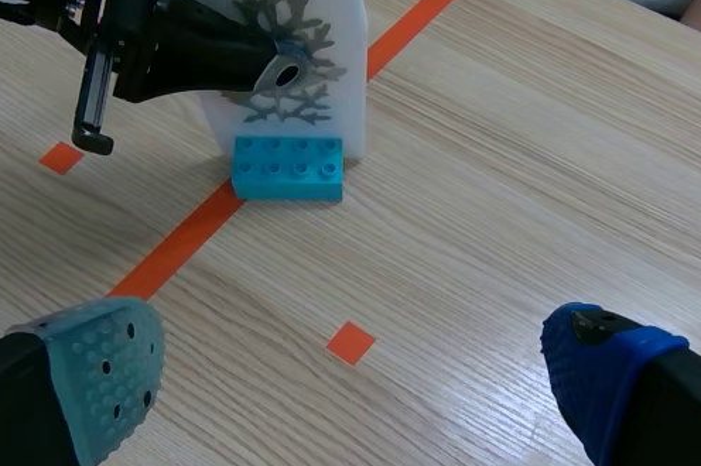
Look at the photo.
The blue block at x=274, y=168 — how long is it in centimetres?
6.5 centimeters
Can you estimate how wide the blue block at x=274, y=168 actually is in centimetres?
3.8 centimeters
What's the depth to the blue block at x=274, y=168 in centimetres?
33.2 centimeters
